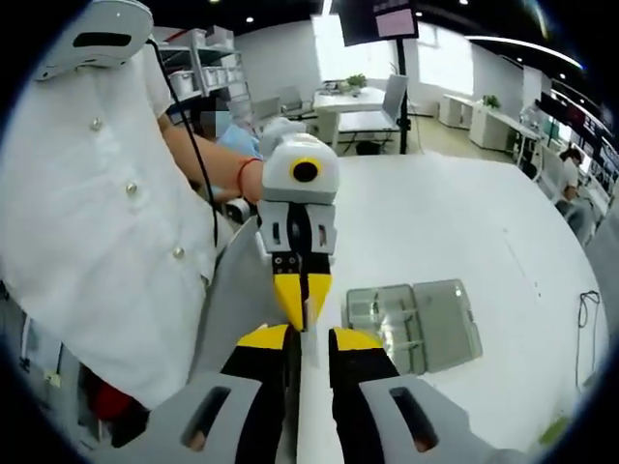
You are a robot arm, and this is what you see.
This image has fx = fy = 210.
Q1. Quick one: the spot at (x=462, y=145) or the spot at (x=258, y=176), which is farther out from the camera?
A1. The spot at (x=462, y=145)

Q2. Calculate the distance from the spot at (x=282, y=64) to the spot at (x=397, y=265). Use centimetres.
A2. 417.9 centimetres

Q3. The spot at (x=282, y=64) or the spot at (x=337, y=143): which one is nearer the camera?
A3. The spot at (x=337, y=143)

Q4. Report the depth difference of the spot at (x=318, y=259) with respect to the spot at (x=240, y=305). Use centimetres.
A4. -11.0 centimetres

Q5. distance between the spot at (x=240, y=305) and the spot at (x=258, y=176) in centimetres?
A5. 19.5 centimetres

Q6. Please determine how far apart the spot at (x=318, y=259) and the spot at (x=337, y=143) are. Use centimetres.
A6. 251.0 centimetres

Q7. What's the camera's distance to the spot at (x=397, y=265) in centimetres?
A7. 40.7 centimetres

